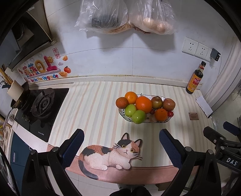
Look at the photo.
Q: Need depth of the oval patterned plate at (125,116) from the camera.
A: Close to 0.418 m.
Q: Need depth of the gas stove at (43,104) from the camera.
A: Close to 0.487 m.
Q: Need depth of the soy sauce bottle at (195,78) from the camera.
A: Close to 0.395 m.
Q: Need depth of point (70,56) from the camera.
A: Close to 0.443 m.
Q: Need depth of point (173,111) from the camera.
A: Close to 0.399 m.
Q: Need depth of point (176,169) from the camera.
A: Close to 0.266 m.
